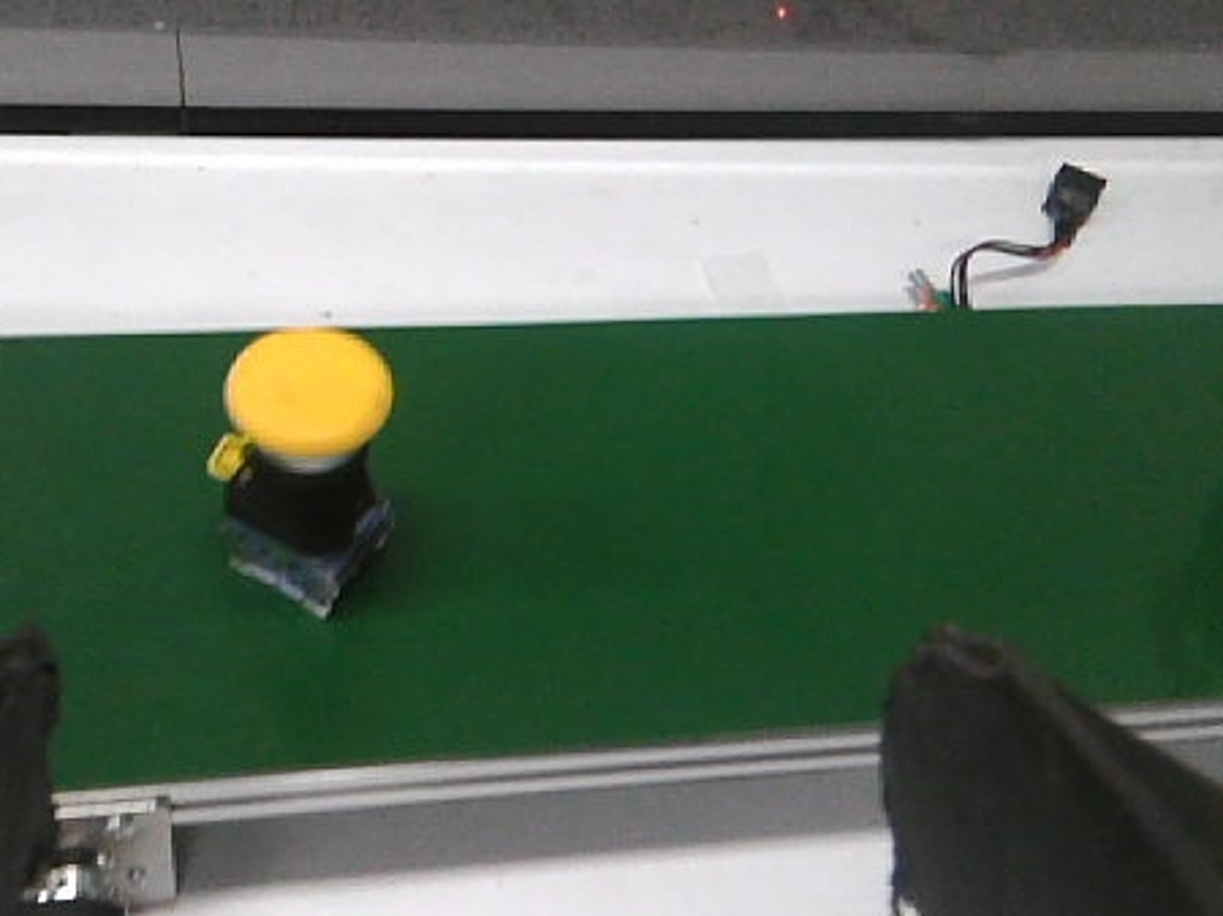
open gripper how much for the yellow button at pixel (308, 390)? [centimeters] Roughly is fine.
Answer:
4 cm
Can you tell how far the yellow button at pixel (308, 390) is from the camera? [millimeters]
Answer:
298 mm
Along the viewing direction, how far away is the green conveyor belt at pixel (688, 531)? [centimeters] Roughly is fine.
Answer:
38 cm
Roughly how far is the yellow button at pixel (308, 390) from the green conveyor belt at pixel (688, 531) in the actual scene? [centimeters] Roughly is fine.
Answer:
13 cm
